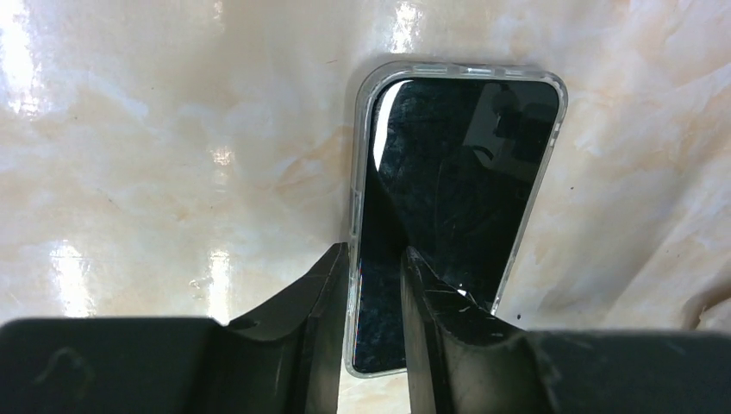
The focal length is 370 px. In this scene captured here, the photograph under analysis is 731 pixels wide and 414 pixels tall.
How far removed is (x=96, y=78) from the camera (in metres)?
0.10

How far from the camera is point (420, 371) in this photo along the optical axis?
85mm

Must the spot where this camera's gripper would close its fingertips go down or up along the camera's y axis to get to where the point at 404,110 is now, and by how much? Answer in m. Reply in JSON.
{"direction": "up", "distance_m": 0.051}

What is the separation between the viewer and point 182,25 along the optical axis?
0.330 ft

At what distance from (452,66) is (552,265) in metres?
0.13

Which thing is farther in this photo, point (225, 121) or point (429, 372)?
point (225, 121)

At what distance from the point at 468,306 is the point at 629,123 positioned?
12.5 centimetres

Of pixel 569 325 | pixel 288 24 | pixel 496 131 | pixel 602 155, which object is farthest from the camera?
pixel 569 325

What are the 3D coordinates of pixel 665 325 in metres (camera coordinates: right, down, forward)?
(0.209, 0.085, 0.263)

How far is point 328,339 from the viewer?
0.09 m

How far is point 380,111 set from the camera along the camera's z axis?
0.12 metres

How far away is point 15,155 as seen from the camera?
0.11 m

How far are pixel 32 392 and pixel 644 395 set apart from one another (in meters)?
0.05

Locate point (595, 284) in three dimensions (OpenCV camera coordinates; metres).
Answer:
(0.130, 0.045, 0.215)

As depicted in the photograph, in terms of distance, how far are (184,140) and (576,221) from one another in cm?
17.4

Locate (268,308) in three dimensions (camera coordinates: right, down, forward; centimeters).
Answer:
(-2.3, 2.3, 8.4)

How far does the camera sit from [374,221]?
0.14 metres

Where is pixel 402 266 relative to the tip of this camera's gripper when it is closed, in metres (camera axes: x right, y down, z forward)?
(0.011, 0.002, -0.019)

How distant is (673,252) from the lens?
216 mm

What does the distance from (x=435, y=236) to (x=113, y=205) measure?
11.6cm

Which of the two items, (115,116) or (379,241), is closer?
(115,116)

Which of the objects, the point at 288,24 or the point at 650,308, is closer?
the point at 288,24

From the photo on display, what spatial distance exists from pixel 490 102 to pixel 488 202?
1.61 inches

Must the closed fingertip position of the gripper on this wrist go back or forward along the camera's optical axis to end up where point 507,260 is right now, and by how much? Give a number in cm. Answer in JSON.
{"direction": "forward", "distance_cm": 2.1}

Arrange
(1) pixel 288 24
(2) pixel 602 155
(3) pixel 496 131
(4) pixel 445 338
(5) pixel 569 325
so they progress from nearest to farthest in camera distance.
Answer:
(4) pixel 445 338
(1) pixel 288 24
(3) pixel 496 131
(2) pixel 602 155
(5) pixel 569 325

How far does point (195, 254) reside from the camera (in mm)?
141

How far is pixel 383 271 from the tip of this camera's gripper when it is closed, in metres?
0.009
